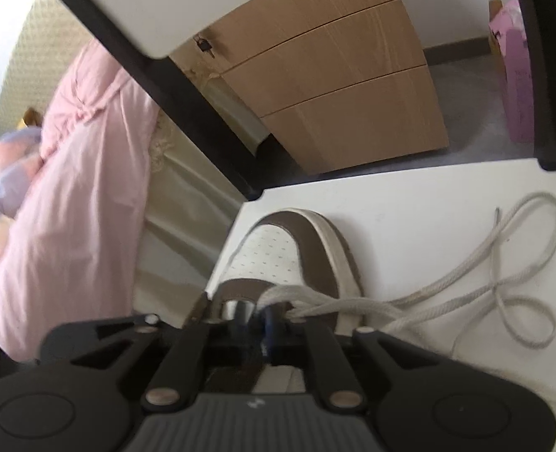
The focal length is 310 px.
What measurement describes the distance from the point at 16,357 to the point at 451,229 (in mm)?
575

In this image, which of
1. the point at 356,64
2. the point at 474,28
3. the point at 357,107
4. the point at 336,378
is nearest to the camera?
the point at 336,378

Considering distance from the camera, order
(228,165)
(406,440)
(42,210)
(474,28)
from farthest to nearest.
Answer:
(474,28) → (42,210) → (228,165) → (406,440)

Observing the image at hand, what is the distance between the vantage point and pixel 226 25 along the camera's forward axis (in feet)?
1.591

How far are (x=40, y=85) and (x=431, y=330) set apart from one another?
1588 mm

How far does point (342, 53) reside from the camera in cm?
50.4

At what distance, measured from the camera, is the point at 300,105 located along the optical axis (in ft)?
2.086

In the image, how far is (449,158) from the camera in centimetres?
67.8

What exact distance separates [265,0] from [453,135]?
0.573m

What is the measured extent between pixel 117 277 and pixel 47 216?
0.162 metres

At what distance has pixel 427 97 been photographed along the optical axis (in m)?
0.538

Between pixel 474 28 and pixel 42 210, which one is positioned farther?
pixel 474 28

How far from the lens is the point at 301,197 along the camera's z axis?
1.016ft

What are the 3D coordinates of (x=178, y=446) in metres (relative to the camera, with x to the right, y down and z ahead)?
(-0.016, 0.037, 0.040)

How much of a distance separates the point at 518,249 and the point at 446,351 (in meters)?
0.086

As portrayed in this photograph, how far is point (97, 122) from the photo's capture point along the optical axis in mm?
502

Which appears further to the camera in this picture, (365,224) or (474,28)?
(474,28)

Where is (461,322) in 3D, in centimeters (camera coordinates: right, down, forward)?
(11.7, 5.9, 16.4)

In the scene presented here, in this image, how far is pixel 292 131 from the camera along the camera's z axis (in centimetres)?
71.2

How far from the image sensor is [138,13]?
0.191 meters

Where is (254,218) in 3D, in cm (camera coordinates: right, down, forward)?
(-2.6, -0.8, 33.5)

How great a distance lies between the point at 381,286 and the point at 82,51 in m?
0.798

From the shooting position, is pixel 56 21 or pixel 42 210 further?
pixel 56 21
